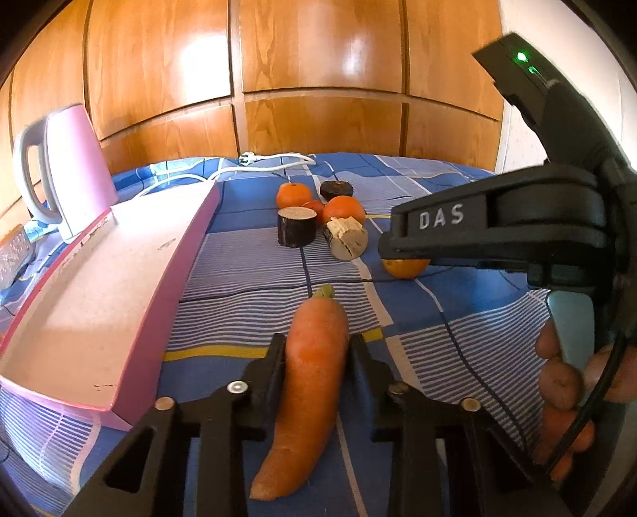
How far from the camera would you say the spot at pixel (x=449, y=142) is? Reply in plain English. Maybe 0.525 metres.
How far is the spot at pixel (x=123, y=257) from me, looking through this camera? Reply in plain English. I'd say 0.201 metres.
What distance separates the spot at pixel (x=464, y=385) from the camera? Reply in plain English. 0.100 metres or so.
